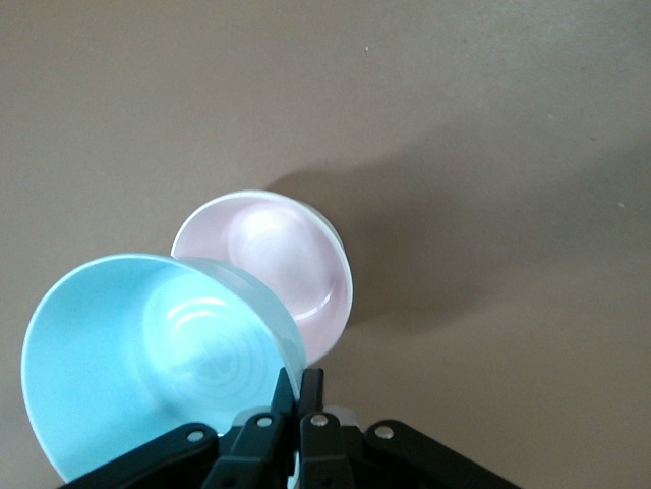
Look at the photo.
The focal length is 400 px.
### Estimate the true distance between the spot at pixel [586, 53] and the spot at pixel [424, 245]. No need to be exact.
Roughly 14 centimeters in a straight line.

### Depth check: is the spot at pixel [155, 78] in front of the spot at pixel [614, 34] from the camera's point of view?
No

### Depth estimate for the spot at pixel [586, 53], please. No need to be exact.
21 centimeters.

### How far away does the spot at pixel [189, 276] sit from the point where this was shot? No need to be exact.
17 centimeters, roughly.

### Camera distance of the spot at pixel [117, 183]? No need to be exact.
Somewhere near 29 centimeters.

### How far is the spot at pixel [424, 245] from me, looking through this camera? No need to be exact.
That's 26 centimeters.

